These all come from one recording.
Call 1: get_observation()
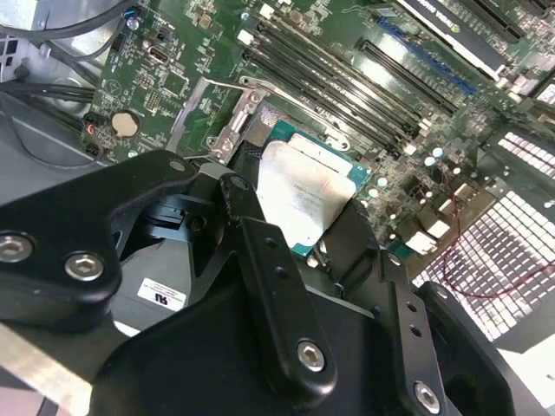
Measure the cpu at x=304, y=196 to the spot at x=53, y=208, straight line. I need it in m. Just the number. 0.098
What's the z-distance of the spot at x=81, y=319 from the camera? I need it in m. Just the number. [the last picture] 0.060
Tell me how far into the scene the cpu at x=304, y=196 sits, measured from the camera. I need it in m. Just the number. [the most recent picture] 0.148
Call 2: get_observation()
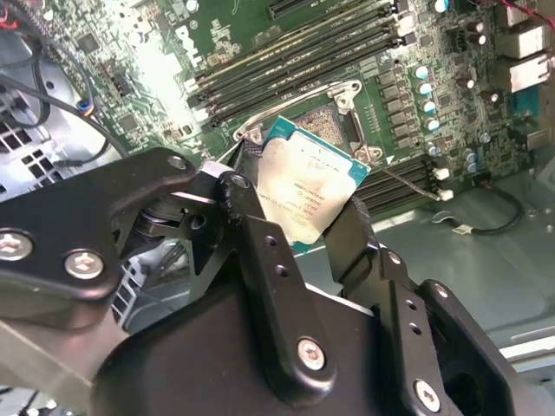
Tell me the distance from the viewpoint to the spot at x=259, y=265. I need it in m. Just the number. 0.078
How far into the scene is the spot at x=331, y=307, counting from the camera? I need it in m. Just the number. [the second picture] 0.089
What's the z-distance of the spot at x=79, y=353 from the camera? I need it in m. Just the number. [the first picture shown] 0.058
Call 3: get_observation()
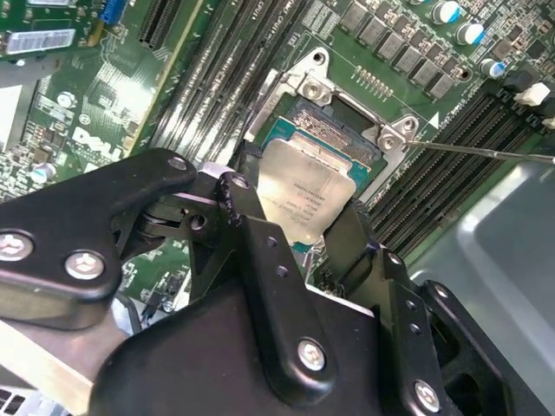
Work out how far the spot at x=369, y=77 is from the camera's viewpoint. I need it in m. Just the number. 0.162
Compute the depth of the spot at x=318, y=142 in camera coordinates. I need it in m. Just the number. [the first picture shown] 0.140
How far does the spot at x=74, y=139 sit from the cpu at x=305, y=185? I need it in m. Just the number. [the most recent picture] 0.126
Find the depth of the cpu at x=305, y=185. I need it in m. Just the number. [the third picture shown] 0.146
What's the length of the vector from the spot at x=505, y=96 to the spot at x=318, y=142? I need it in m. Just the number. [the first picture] 0.133
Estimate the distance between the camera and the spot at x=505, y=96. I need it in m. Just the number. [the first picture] 0.196
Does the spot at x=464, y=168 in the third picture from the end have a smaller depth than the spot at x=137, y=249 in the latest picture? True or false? False.
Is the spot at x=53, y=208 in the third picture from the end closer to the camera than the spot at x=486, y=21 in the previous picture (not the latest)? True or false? True.
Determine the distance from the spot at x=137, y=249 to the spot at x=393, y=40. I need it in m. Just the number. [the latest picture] 0.133
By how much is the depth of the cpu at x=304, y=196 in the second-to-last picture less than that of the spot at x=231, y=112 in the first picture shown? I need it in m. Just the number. 0.126
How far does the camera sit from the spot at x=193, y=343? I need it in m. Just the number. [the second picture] 0.062
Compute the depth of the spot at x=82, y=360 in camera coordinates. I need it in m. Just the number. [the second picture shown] 0.057
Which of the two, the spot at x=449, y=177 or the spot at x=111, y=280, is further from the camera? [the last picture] spot at x=449, y=177
